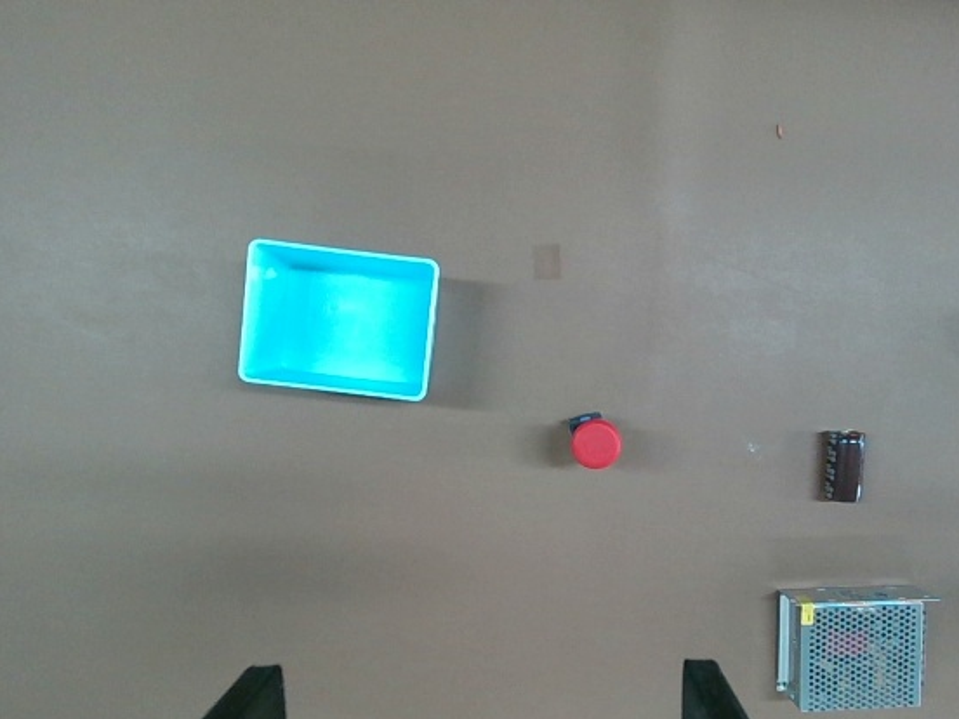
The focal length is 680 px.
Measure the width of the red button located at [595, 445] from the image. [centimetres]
4.0 centimetres
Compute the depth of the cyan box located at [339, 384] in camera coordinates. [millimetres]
546 millimetres
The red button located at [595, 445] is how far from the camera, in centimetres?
52.1 centimetres
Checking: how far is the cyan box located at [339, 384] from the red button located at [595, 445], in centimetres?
21.2 centimetres
